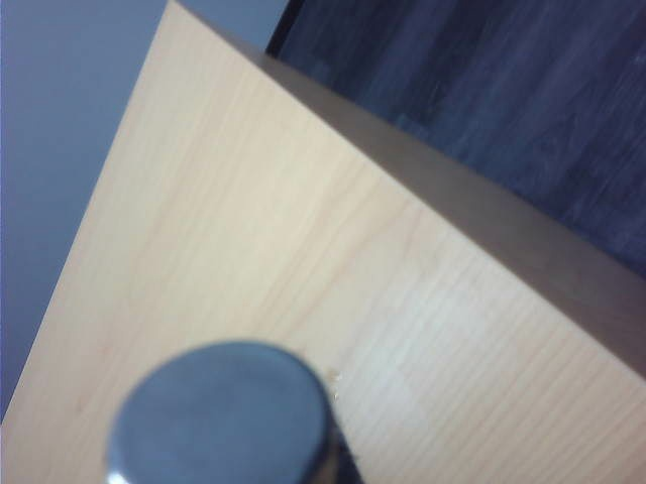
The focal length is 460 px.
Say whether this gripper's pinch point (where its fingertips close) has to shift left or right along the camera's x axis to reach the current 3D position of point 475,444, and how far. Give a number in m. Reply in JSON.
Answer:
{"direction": "right", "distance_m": 0.059}

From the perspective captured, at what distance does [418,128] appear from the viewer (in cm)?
120.8

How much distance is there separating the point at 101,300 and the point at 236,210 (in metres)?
0.217

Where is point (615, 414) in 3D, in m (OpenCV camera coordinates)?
(0.081, 0.049, 0.130)

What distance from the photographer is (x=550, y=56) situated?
983 millimetres

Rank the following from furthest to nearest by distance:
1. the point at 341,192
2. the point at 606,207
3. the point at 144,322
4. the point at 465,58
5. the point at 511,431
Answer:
the point at 465,58 → the point at 606,207 → the point at 144,322 → the point at 341,192 → the point at 511,431

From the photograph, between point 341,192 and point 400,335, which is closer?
point 400,335

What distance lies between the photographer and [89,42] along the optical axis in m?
1.381

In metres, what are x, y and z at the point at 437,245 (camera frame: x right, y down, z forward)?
(0.043, 0.002, 0.181)

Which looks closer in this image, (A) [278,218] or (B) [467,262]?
(B) [467,262]

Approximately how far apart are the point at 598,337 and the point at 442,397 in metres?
0.056

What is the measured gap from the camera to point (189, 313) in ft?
1.016

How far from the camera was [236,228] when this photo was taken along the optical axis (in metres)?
0.288

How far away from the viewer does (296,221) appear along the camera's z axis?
0.247 m

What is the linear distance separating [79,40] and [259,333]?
146.4cm

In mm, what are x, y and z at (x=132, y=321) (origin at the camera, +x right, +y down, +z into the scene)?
(-157, 65, 369)

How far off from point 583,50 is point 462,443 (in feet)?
3.330

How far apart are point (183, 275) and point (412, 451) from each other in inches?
8.30

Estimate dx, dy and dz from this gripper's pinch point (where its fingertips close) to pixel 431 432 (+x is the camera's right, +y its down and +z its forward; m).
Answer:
(0.046, 0.033, 0.072)

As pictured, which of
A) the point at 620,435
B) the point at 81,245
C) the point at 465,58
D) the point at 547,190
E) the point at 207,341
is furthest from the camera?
the point at 465,58

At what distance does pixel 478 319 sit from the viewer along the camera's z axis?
0.536ft

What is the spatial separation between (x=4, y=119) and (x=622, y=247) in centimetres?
161.9

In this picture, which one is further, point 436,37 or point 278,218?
point 436,37

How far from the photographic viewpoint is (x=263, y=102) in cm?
29.4

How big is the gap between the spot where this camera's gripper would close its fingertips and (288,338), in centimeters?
13.9

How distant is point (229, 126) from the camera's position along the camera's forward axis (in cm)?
31.9

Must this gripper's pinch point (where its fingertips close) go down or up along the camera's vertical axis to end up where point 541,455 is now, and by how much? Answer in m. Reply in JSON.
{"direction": "down", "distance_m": 0.029}
